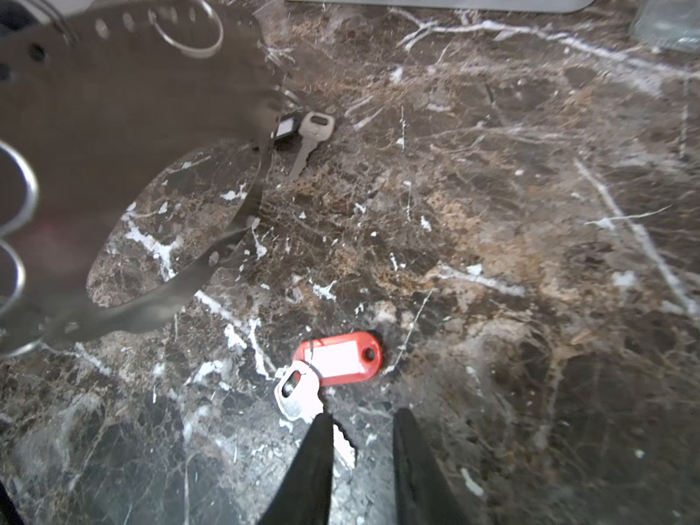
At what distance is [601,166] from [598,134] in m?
0.02

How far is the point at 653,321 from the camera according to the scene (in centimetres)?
11.5

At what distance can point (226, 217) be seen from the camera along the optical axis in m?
0.22

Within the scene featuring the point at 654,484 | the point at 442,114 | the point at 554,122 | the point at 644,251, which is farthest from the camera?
the point at 442,114

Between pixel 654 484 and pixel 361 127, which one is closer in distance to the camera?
pixel 654 484

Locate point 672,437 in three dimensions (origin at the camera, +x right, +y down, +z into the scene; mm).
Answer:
(118, 60, 102)

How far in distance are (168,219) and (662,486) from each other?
1.001ft

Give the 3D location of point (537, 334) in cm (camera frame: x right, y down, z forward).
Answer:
(8.4, 3.0, 12.7)

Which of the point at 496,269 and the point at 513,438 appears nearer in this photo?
the point at 513,438

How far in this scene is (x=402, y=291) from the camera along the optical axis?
15.5cm

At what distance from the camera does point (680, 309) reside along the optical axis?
11.4 cm

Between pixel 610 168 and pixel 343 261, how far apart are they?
145mm

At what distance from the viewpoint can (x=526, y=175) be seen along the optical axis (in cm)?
15.4

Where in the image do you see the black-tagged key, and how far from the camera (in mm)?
(307,131), 221 mm

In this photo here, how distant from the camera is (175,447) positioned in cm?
16.7

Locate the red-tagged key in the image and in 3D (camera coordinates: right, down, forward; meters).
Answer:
(337,359), at (-0.006, 0.046, 0.149)

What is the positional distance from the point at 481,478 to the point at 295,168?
196 millimetres

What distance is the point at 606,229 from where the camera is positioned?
132 mm

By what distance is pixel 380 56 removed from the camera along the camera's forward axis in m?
0.22
